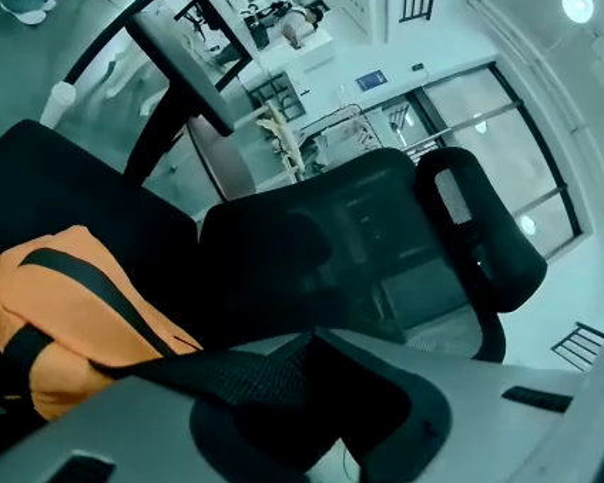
In terms of distance from the camera, by what margin does the point at (416, 156) exceed the point at (452, 334)?
A: 5.4 m
B: 2.5 m
C: 11.5 m
Answer: B
Is it the case that the point at (499, 79) is closer to the camera than the point at (465, 178)?
A: Yes
B: No
Answer: B
Estimate how far from the lens the point at (456, 97) is.
A: 4.8 m
B: 2.5 m
C: 8.9 m
Answer: B
What distance is the point at (401, 87) from the camera at?
A: 2.6 m
B: 4.4 m
C: 0.9 m
D: 1.5 m
Answer: A
